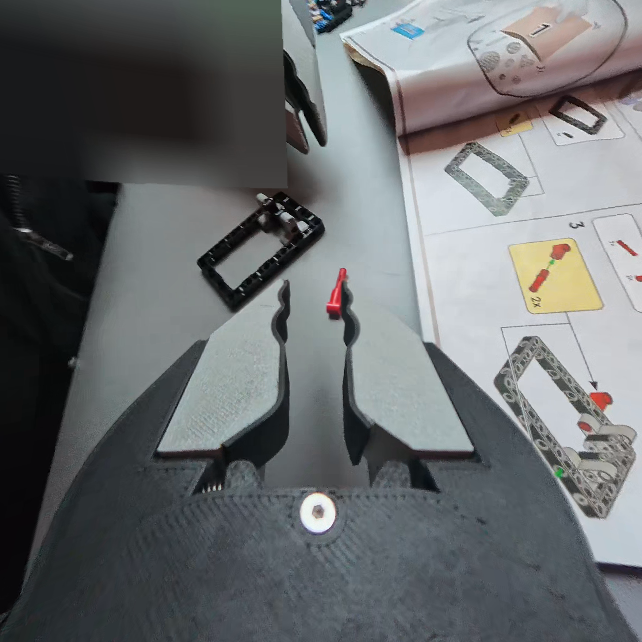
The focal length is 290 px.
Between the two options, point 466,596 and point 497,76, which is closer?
point 466,596

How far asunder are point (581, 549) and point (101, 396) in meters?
0.248

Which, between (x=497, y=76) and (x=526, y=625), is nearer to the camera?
(x=526, y=625)

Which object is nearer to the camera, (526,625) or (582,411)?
(526,625)

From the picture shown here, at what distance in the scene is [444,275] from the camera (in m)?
0.167

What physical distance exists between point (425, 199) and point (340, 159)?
88 mm

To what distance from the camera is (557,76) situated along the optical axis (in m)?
0.180

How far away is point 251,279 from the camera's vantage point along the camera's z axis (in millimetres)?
203

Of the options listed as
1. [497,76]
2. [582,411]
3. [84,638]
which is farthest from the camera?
[497,76]

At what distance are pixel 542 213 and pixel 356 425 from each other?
0.173 metres

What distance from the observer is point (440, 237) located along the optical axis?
0.178 meters

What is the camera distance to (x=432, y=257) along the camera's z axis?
0.571ft

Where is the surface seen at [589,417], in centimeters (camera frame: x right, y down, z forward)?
(11.1, 3.9, 12.5)

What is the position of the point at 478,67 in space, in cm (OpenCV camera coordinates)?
(9.9, -16.1, 18.0)

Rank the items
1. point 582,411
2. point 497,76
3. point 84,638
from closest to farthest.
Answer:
point 84,638 < point 582,411 < point 497,76

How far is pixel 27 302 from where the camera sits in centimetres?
22.4

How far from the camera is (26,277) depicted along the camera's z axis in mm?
234

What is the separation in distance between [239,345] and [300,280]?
11.3 cm

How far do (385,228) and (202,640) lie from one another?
0.653ft

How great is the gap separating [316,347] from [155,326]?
12.8 centimetres

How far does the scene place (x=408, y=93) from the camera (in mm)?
189

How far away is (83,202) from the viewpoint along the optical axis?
11.45 inches

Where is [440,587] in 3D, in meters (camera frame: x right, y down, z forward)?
(0.017, 0.038, 0.044)
